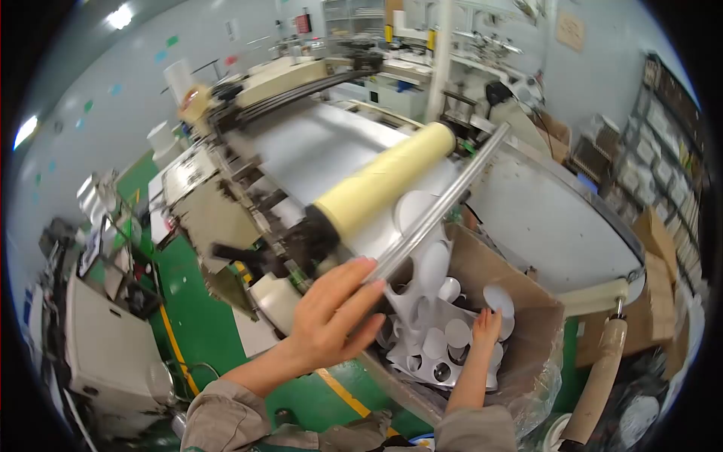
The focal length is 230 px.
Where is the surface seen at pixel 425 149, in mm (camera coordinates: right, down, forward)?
(129, -162, 450)

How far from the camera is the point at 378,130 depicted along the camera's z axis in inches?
25.06

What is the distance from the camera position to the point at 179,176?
1.302ft

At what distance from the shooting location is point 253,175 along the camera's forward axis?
0.62 metres

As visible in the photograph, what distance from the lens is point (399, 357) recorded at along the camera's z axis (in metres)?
0.66

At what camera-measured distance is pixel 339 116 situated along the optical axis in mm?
691

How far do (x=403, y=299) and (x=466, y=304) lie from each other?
60.3 centimetres

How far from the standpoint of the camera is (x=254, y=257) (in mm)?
317

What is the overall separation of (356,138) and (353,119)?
0.338 feet

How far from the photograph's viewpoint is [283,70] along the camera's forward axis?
65.5 cm

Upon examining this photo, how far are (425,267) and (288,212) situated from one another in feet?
1.04

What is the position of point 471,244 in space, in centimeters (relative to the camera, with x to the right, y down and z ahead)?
(37.6, 5.8, 74.6)

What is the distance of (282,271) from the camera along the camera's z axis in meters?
0.34

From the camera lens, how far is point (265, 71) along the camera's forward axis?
2.212 feet

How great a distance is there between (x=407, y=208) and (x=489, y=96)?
0.96m

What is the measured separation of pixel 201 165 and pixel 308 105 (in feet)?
1.70

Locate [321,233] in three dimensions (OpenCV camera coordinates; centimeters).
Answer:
(-6.4, 1.0, 35.7)
